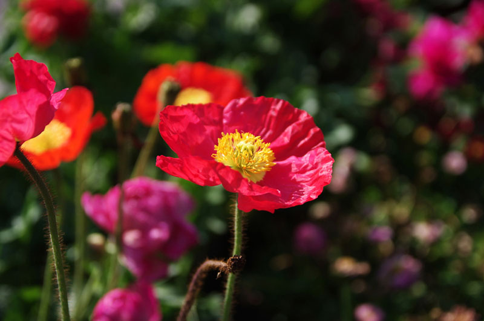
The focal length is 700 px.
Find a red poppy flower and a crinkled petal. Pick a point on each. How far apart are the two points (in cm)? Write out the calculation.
Red poppy flower: pixel (248, 151), depth ≈ 29.8 cm
Crinkled petal: pixel (274, 124), depth ≈ 30.1 cm
Difference across the image ≈ 1.6 cm
Depth difference = 30.1 - 29.8 = 0.3 cm
Total distance = sqrt(difference across the image^2 + depth difference^2) = sqrt(1.6^2 + 0.3^2) = 1.6 cm
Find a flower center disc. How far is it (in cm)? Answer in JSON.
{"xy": [245, 155], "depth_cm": 29.9}
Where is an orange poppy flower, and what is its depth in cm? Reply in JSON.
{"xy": [191, 87], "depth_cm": 47.6}
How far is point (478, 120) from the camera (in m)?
0.599
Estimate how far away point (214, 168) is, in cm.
27.0
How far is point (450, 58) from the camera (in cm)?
57.7
